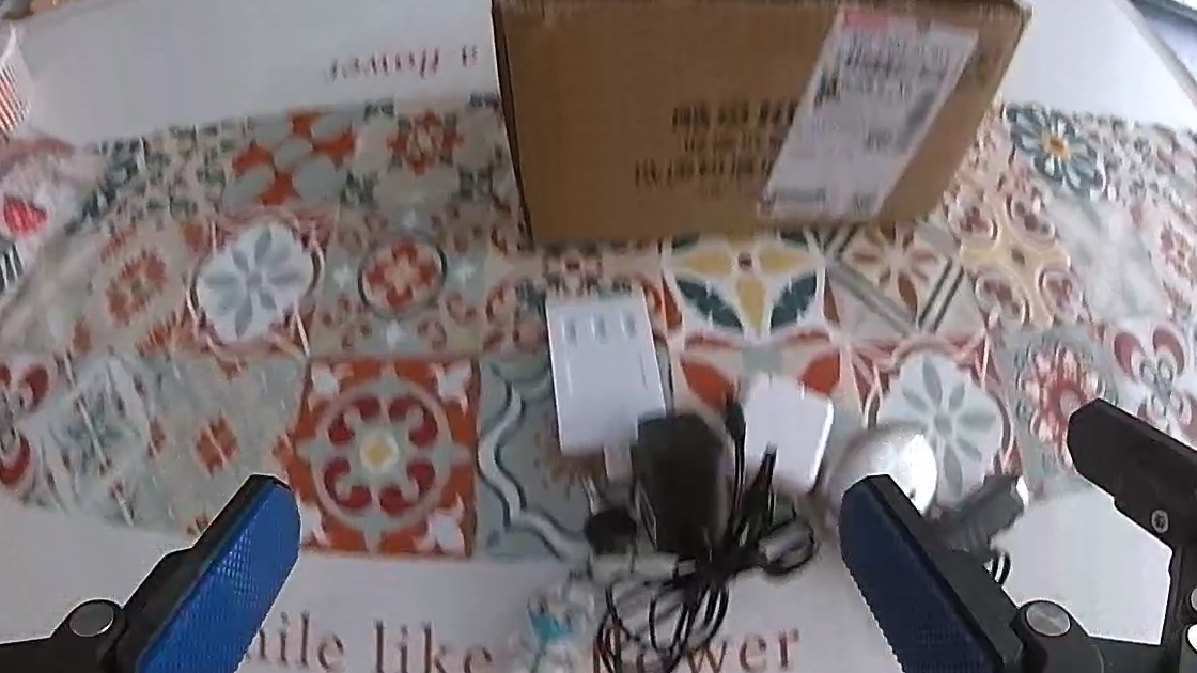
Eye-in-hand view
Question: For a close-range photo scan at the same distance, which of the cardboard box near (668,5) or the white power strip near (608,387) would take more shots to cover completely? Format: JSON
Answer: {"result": "the cardboard box"}

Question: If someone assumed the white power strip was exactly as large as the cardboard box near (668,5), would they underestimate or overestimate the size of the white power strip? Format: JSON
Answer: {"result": "overestimate"}

